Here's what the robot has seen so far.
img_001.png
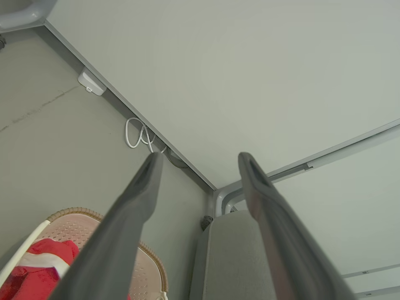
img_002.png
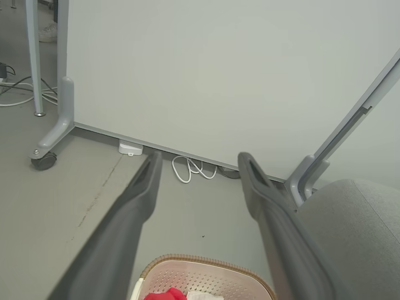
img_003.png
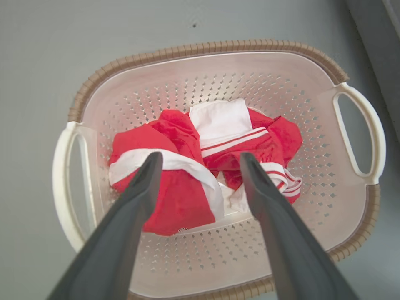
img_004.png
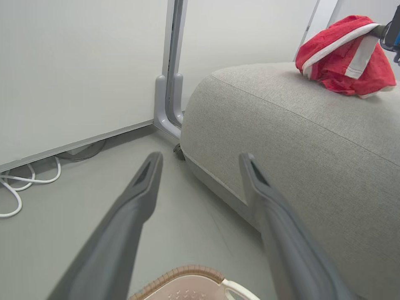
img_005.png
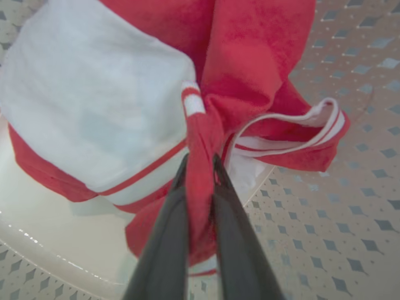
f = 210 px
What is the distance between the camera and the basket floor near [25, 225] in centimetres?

16.7 cm

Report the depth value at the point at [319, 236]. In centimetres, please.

11.6 cm

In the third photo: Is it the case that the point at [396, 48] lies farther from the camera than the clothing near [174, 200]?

Yes

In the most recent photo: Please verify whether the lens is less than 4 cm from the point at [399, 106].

No

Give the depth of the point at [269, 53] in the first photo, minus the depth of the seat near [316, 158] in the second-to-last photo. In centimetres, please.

27.4 cm

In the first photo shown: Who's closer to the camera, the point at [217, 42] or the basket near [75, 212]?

The basket near [75, 212]

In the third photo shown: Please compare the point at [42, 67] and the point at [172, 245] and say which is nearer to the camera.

The point at [172, 245]

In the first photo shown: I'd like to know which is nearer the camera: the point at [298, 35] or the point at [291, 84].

The point at [298, 35]

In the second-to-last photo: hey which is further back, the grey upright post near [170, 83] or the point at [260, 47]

The point at [260, 47]

